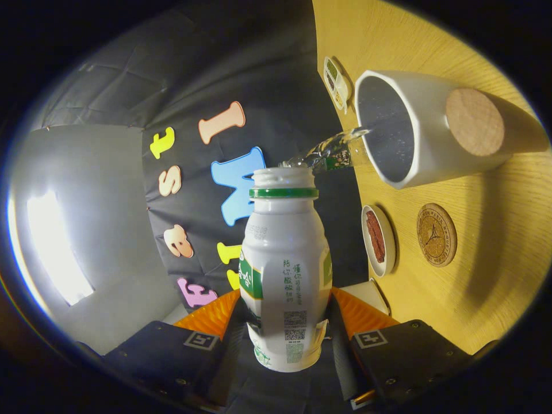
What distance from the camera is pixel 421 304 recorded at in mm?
191

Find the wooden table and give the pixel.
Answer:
(491, 276)

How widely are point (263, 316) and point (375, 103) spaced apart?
16.1 cm

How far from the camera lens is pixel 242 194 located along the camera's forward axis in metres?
0.85

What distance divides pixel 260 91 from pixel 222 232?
81.6cm

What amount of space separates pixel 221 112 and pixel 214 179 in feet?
1.31

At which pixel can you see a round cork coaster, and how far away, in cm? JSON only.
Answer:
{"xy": [436, 234], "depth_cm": 16.4}

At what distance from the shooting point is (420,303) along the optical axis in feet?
0.63

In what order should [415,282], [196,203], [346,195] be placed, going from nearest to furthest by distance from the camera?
[415,282] → [346,195] → [196,203]

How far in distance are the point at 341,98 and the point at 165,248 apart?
1319 millimetres

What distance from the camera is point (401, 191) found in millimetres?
261

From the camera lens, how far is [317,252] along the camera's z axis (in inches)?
3.68

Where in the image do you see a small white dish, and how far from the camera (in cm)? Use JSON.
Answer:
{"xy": [378, 240], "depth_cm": 36.4}

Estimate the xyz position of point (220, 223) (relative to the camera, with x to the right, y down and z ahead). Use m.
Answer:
(-0.278, 0.092, 0.913)

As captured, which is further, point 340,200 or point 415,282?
point 340,200

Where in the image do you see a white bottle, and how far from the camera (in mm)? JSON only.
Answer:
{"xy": [284, 270], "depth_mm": 89}

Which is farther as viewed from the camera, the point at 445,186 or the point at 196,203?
the point at 196,203

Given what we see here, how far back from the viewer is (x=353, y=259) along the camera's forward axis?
0.72 metres

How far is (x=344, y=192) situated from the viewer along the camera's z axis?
705mm

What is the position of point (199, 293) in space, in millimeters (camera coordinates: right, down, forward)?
(-502, 626, 1023)

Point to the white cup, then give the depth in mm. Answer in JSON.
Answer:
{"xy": [422, 131], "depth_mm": 51}

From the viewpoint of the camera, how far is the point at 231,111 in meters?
0.81
